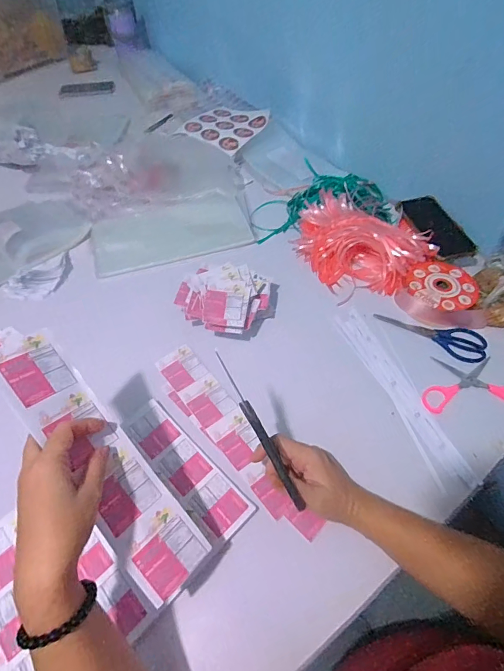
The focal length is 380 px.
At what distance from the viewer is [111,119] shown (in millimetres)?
1056

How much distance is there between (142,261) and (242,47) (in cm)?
71.9

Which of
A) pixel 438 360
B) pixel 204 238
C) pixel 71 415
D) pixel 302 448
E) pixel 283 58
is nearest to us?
pixel 71 415

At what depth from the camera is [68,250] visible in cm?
74.9

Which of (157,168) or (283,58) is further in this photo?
(283,58)

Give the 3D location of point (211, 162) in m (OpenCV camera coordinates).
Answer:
(-0.088, -0.382, 0.848)

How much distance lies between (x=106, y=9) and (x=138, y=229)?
956mm

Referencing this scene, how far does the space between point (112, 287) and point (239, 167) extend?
45.0 cm

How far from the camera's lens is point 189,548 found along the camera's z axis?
15.35 inches

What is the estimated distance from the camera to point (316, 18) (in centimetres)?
84.9

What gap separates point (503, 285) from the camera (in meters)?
0.588

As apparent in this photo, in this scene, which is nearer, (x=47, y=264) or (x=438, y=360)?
(x=438, y=360)

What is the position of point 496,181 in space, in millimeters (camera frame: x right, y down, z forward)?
(401, -252, 630)

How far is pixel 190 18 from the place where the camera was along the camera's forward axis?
1.108 metres

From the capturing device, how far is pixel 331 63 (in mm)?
850

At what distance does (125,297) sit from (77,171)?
37.7 cm

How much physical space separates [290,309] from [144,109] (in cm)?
82.4

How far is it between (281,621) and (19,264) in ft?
2.330

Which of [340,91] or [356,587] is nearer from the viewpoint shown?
[356,587]

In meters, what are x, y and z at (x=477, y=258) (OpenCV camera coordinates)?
(0.410, -0.140, 0.698)

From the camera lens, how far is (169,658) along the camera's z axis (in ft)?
1.266

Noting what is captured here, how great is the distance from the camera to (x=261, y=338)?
2.065 feet

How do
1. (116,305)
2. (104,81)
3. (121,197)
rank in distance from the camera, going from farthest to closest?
(104,81)
(121,197)
(116,305)
